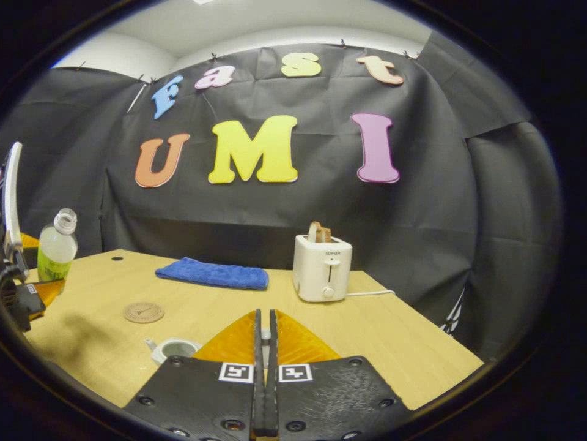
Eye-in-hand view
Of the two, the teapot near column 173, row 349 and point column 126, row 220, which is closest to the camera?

The teapot near column 173, row 349

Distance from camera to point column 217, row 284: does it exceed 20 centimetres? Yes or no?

Yes

